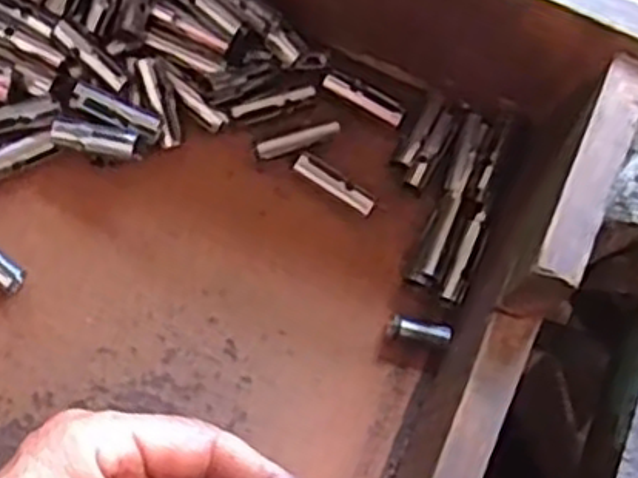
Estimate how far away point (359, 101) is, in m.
0.391
